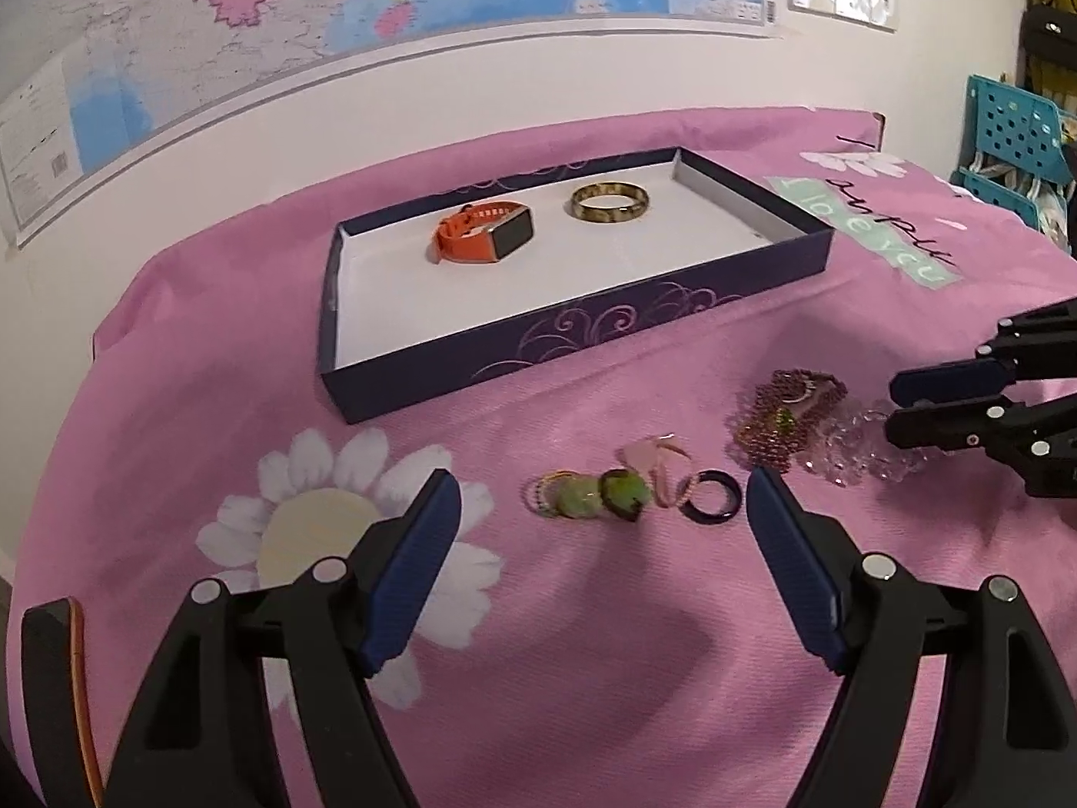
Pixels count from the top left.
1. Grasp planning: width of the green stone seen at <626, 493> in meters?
0.019 meters.
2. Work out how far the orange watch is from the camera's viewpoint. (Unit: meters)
0.288 meters.
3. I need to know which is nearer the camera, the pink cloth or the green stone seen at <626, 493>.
The pink cloth.
